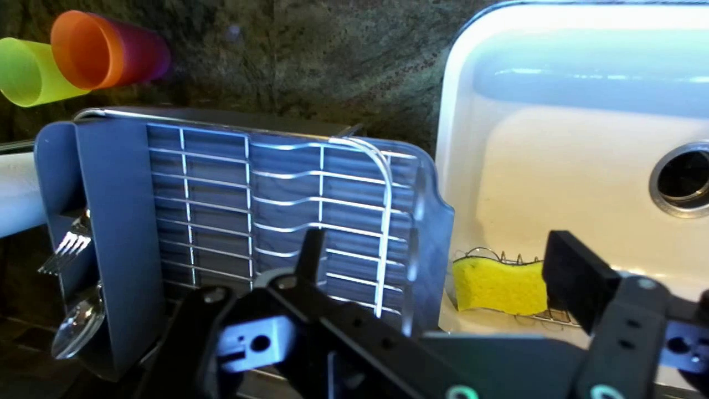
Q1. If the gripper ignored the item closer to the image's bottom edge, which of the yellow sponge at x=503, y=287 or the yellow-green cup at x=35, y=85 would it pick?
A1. The yellow-green cup.

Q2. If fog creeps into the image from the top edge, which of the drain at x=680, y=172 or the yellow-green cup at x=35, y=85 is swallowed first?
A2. The yellow-green cup.

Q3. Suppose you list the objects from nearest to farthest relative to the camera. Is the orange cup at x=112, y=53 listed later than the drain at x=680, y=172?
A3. No.

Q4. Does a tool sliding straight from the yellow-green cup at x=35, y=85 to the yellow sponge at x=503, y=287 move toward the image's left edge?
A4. No.

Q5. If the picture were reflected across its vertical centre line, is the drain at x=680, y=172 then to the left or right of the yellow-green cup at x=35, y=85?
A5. Left.

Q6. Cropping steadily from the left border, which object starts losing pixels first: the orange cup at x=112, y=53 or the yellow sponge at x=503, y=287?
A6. The orange cup.

